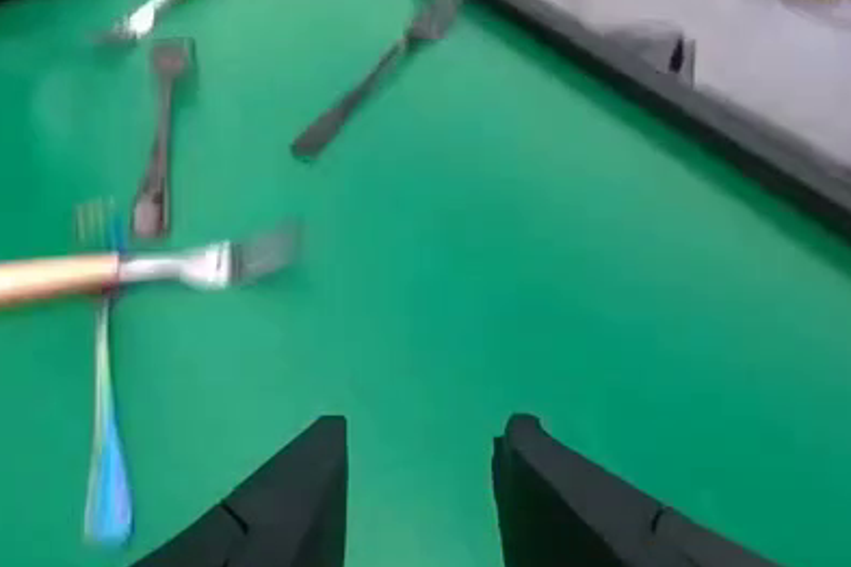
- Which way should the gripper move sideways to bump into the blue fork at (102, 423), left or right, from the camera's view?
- Left
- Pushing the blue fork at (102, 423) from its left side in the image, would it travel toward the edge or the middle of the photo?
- The middle
